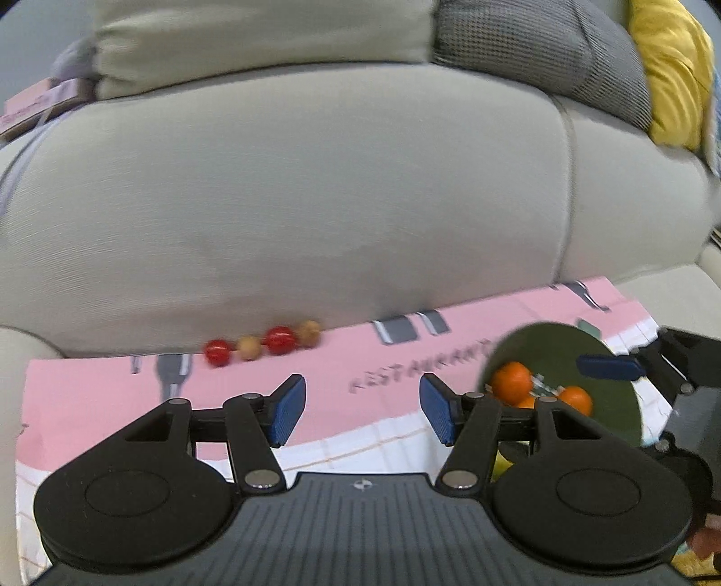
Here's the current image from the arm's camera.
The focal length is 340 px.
What depth would a depth sensor at the camera report for the pink cloth seen at <338, 364>?
(A) 53.1 in (B) 26.8 in (C) 6.9 in (D) 13.6 in

D

Could you check if the green bowl seen at <564, 342> is closer to the camera than 20 in?
(A) No (B) Yes

B

Check: the point at <601, 131> nearer than 25 in to camera?
(A) Yes (B) No

A

